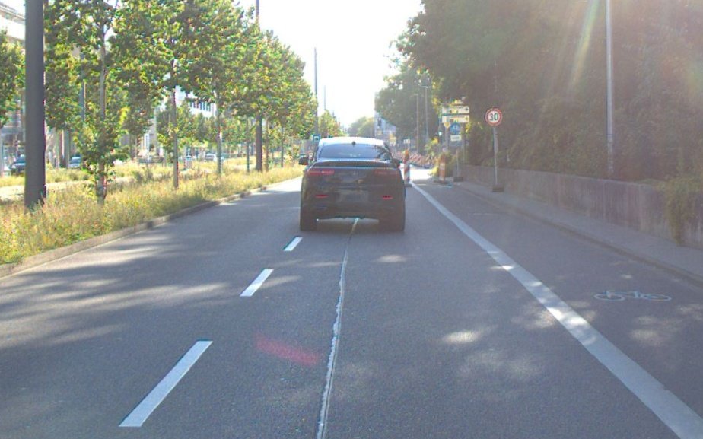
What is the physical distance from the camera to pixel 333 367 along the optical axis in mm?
8791

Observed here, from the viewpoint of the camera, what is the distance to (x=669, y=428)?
679 cm

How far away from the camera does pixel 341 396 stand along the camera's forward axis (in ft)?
25.6

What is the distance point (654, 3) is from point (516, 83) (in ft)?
40.6

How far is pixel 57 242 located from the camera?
18.1m

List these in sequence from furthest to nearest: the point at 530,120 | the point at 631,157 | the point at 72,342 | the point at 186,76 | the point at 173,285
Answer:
the point at 530,120 > the point at 186,76 > the point at 631,157 > the point at 173,285 > the point at 72,342

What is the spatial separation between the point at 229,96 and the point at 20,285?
33.0 metres

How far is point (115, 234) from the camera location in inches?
816

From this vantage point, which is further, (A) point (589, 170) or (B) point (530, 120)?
(B) point (530, 120)

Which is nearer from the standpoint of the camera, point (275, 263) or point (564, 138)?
point (275, 263)

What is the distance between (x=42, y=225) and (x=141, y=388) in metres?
11.5

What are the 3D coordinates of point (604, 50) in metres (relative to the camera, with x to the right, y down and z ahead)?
(6.24, -3.96, 29.87)

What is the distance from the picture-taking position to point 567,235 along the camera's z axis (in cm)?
2242

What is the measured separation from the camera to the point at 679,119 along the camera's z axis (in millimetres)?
26785

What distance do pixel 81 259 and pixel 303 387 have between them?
986cm

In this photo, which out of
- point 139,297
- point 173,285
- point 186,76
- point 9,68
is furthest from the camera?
point 9,68

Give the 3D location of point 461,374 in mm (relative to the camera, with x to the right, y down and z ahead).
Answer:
(747, 1006, 8396)

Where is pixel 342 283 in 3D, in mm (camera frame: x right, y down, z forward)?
(-96, 694, 14220)

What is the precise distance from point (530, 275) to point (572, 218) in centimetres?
1101

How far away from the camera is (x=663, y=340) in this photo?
9899 mm

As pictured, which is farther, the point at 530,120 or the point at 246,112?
the point at 246,112

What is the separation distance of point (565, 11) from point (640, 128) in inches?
402

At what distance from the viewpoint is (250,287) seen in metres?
13.6
